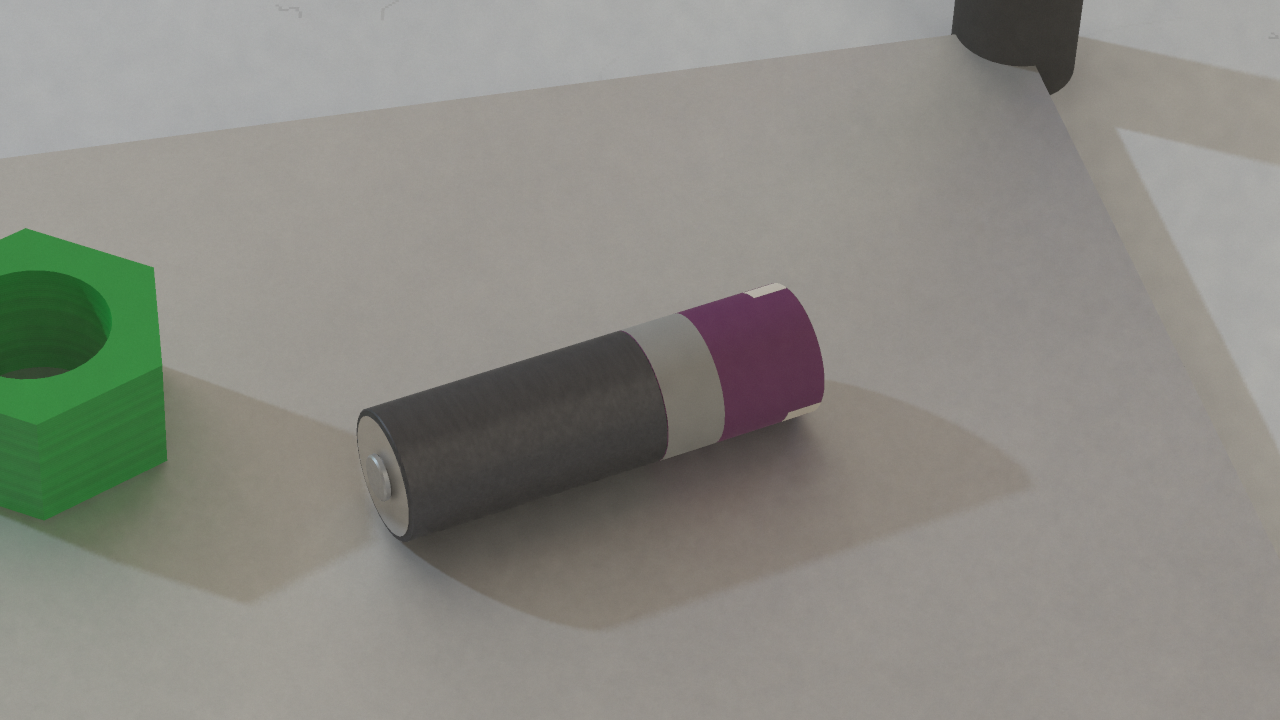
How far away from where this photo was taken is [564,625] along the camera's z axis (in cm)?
64.7

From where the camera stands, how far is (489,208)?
715 mm

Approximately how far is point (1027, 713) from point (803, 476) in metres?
0.058

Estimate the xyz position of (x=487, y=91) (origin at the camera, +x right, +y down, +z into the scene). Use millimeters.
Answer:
(-26, -46, 749)

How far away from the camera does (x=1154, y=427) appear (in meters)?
0.683

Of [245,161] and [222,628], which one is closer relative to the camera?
[222,628]

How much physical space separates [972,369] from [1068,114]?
0.077 meters

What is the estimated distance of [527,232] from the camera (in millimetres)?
711

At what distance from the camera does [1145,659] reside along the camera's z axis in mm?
646

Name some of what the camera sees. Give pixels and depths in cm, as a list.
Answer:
- battery (589, 411): 65.4 cm

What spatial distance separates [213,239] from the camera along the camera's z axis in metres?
0.707

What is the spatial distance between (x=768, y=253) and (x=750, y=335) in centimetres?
4.7

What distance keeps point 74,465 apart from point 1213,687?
0.173m

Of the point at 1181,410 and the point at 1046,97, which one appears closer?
the point at 1181,410

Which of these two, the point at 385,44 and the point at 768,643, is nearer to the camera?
the point at 768,643

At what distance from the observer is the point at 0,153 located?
0.732 meters

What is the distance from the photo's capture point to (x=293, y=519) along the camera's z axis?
0.661m

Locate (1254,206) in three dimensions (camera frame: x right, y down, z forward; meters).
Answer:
(0.104, -0.026, 0.734)
